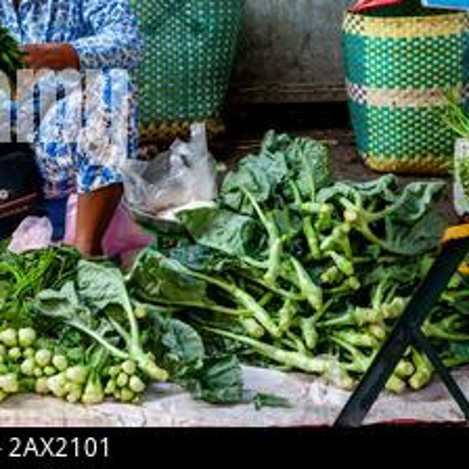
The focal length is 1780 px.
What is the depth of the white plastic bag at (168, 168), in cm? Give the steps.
Edge pixels: (123, 183), (213, 159)
Real size ≈ 30.1 cm
Size in pixels = √((213 - 123)² + (183 - 159)²) = 93 px
Depth = focal length × real size / size in pixels = 1780 × 30.1 / 93 = 576.1 cm
